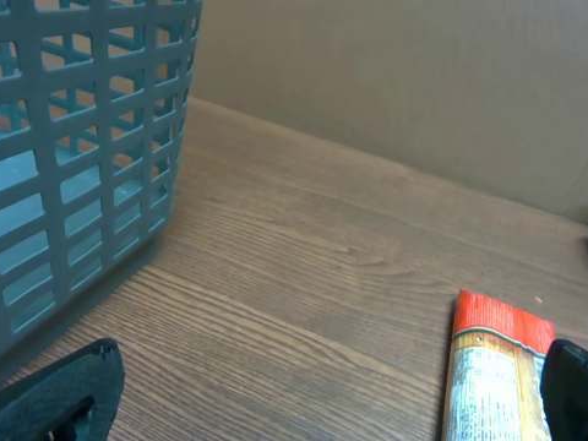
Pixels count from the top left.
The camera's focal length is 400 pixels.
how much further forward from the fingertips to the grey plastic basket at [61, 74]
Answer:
0.110 meters.
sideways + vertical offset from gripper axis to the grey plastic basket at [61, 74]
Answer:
0.113 meters left; 0.055 meters up.
